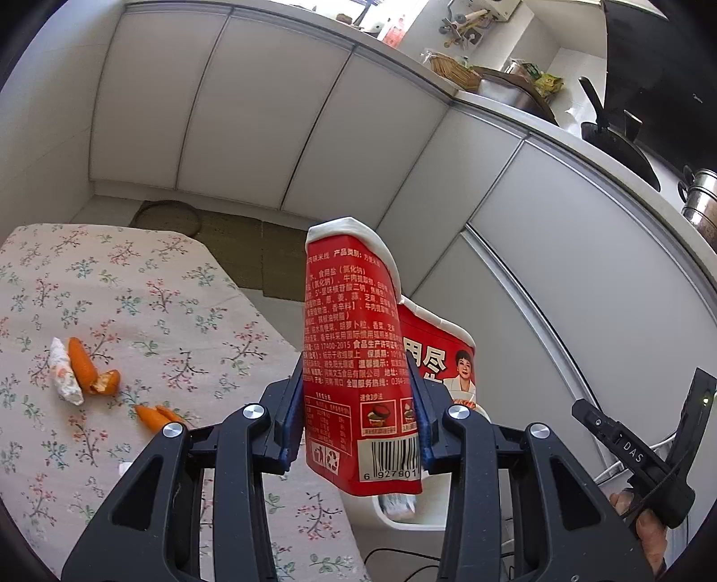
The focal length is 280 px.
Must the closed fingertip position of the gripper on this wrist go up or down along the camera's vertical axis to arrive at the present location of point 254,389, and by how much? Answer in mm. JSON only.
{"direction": "down", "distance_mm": 75}

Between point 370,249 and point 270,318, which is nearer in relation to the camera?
point 370,249

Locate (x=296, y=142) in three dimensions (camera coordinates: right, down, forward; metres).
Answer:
(-0.197, -0.482, 0.773)

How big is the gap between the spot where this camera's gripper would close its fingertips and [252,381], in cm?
21.3

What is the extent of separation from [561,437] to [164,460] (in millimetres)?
605

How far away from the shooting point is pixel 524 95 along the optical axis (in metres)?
0.541

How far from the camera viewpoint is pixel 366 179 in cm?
93.8

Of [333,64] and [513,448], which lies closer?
[513,448]

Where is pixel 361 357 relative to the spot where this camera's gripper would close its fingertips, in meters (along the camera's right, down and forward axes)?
(0.001, -0.016, -0.051)

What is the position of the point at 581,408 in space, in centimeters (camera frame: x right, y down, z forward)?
(19.9, 10.4, 16.9)

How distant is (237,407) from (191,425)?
5.7 cm

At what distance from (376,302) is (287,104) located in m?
0.847

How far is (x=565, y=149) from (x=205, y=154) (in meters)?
1.004

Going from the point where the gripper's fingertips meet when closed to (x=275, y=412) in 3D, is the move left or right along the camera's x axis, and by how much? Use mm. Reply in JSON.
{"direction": "left", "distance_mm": 26}

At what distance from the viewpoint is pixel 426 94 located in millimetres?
736

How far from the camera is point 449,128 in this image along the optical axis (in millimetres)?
784

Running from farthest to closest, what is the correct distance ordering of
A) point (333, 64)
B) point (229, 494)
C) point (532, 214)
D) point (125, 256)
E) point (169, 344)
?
1. point (333, 64)
2. point (532, 214)
3. point (125, 256)
4. point (169, 344)
5. point (229, 494)

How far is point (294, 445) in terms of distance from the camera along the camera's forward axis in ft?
0.242

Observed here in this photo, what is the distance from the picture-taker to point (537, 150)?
1.647ft

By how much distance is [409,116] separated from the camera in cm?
78.7

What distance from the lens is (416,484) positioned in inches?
2.70

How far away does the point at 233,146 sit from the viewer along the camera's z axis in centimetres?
71.7

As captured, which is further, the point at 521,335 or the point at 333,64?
the point at 333,64

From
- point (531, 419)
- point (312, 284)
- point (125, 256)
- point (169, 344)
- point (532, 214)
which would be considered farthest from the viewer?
point (532, 214)

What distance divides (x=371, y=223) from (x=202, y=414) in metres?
0.971

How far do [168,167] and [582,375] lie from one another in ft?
4.056

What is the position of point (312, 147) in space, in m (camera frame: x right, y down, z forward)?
(-0.149, -0.474, 0.800)
